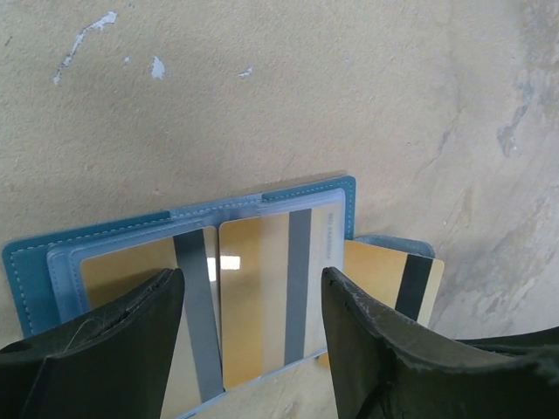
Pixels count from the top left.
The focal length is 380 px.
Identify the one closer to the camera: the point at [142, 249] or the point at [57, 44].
The point at [57, 44] is closest.
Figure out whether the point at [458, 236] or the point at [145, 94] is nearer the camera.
The closer one is the point at [145, 94].
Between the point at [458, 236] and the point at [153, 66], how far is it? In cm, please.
Just about 25.1 cm.
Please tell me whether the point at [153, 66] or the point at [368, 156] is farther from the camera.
The point at [368, 156] is deeper.
